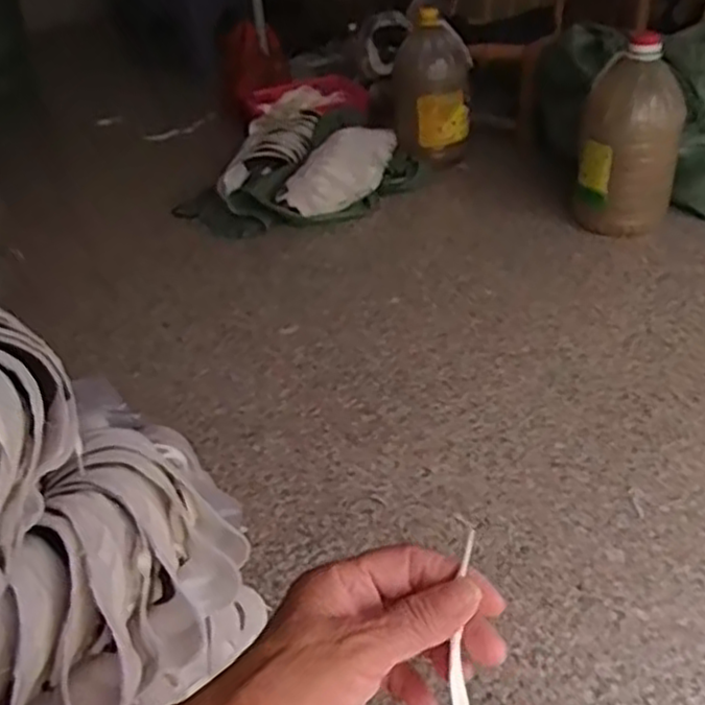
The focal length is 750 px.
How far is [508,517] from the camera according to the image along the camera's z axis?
1.005 metres

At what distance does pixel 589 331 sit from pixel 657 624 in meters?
0.573

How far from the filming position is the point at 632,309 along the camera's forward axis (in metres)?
1.376

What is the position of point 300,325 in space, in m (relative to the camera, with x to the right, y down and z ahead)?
(-0.096, -0.050, 1.376)

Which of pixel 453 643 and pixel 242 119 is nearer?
pixel 453 643

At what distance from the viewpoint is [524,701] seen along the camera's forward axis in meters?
0.808

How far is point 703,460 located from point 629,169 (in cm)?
70.4

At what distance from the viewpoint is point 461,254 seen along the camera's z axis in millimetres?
1515

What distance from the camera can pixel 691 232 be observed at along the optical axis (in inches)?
63.36

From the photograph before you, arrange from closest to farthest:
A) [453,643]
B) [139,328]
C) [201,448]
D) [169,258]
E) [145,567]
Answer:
[453,643] < [145,567] < [201,448] < [139,328] < [169,258]

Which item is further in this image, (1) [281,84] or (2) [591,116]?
(1) [281,84]

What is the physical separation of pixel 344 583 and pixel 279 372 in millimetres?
954

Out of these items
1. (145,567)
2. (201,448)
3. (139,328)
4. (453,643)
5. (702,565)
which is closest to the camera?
(453,643)

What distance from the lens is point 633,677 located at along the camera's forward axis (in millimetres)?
827

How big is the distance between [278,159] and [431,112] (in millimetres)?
407

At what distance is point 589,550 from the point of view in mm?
961

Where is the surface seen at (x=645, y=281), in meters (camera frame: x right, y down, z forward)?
(0.569, -0.138, 1.444)

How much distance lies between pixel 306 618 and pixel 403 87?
167.3 centimetres

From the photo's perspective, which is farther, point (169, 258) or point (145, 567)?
point (169, 258)

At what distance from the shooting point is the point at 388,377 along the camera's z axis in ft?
4.063

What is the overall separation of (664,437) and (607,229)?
0.629 m

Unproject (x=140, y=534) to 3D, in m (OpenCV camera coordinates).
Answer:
(-0.180, 0.154, 0.635)

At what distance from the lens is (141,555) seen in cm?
63.2
